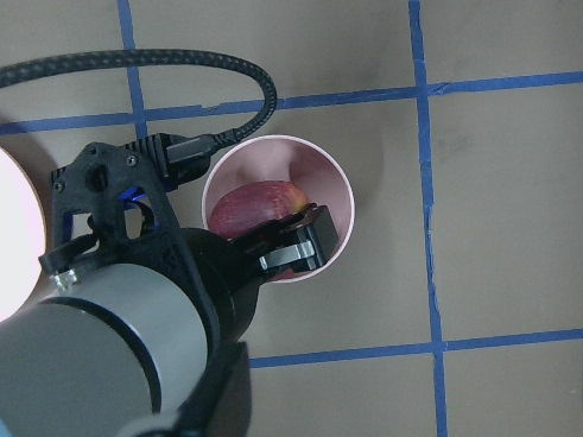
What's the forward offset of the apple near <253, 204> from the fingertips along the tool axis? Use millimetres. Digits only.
245
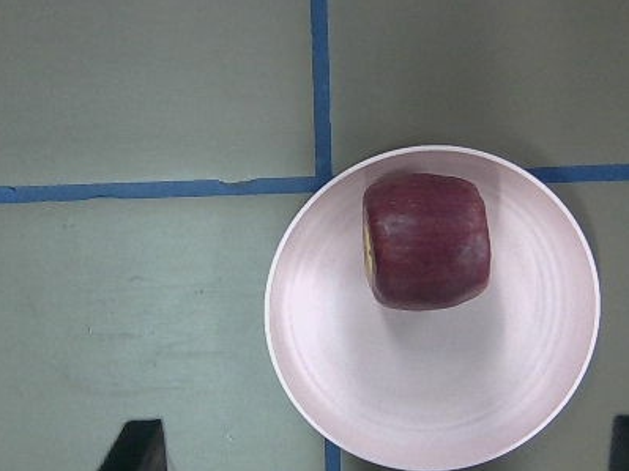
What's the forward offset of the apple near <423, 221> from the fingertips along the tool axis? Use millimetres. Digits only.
231
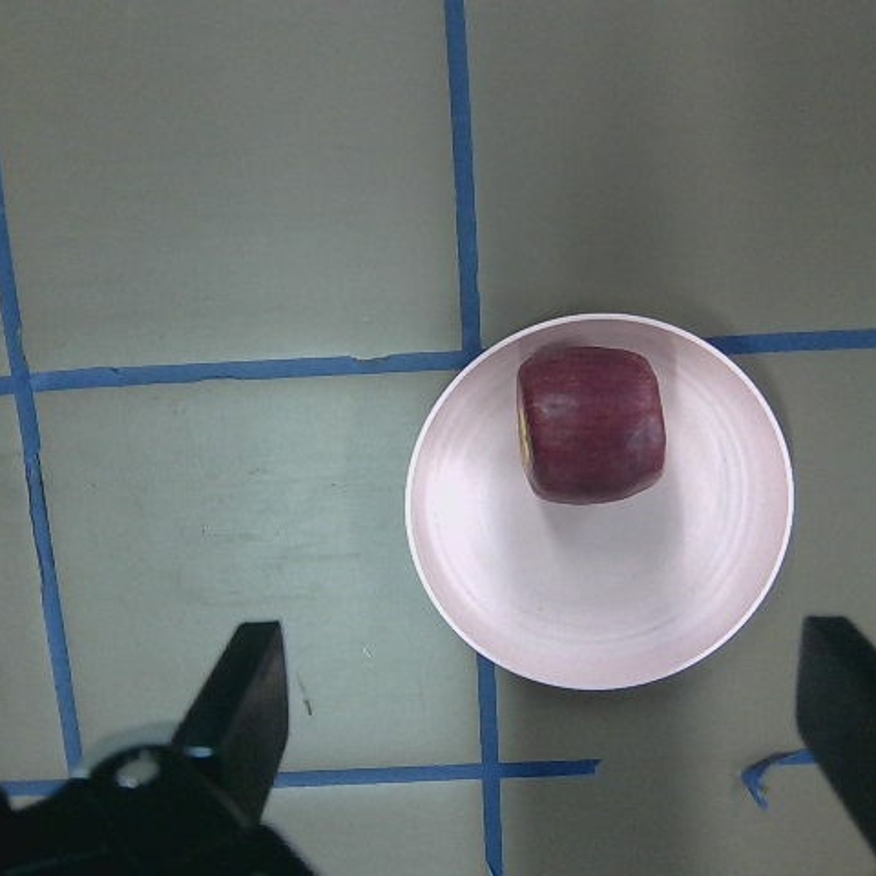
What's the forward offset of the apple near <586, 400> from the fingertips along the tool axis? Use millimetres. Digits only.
232
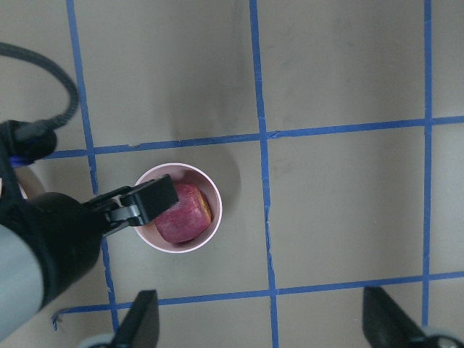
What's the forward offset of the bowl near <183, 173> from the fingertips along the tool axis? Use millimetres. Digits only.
301
